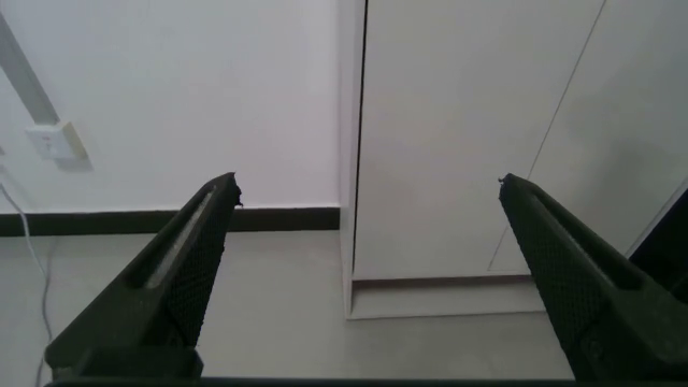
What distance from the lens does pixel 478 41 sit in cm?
30.3

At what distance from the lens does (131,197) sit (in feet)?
2.090

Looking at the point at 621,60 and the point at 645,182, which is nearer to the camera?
the point at 621,60

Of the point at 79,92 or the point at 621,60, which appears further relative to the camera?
the point at 79,92

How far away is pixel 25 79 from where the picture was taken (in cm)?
49.7

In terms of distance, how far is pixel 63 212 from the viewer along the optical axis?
64.5cm

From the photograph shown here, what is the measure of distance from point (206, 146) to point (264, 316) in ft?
0.979

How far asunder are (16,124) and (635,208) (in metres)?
0.902

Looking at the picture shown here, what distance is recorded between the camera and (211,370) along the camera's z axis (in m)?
0.511

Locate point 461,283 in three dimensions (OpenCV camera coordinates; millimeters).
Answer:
(207, 147, 594)

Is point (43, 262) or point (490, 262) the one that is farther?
point (43, 262)

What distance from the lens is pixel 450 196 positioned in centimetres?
40.9

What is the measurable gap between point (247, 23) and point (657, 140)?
522 mm

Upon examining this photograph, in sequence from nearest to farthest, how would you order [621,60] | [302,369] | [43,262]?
[621,60], [302,369], [43,262]

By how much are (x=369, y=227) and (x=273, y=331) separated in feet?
0.841

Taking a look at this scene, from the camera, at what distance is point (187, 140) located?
1.897ft

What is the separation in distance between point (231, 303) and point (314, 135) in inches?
12.35

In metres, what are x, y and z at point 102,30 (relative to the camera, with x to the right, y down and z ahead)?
(-0.327, -0.229, 0.478)

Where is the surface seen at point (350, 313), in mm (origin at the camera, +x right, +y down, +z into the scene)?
(17, 187, 560)

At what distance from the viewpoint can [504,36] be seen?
0.991 ft

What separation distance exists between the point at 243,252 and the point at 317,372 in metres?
0.261

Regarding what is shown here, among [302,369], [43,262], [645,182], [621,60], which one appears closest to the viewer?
[621,60]

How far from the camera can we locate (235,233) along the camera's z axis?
2.261 feet
